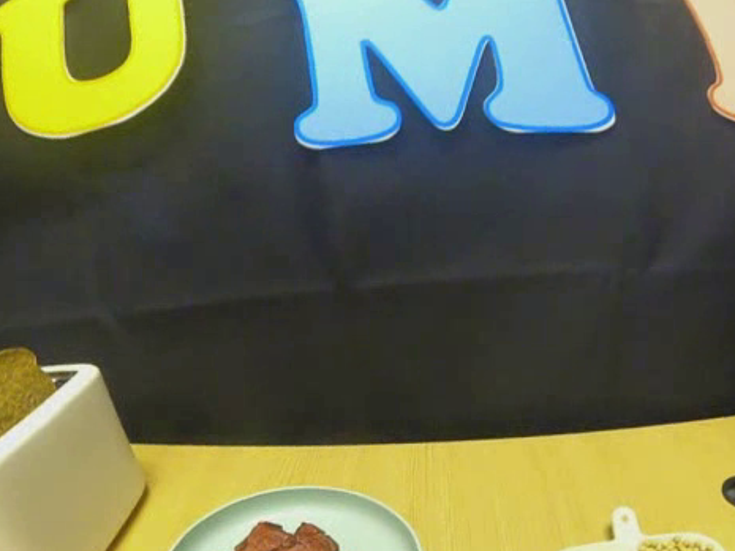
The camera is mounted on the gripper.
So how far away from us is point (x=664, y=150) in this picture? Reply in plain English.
That's 18.8 inches.
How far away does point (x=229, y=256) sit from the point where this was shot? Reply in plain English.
About 21.4 inches from the camera.
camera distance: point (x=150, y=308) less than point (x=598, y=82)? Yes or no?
No.
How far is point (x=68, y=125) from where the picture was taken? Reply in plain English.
I'd say 20.6 inches.
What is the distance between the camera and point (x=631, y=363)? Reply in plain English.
Roughly 20.3 inches from the viewpoint.
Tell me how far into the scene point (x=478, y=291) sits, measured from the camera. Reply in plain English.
20.7 inches from the camera.
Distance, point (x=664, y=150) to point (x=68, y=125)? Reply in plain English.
Estimated: 26.8 inches.
